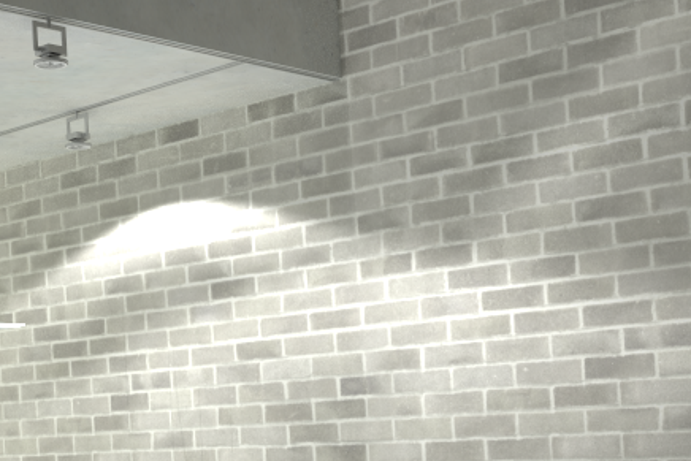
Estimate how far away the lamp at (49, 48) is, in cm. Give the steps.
Edge pixels: (47, 19), (47, 69)
Physical span ≈ 15.5 cm
Span in the image = 69 - 19 = 50 px
Focal length ≈ 1410 px
Depth = focal length × physical span / span in the image = 1410 × 15.5 / 50 = 437.1 cm
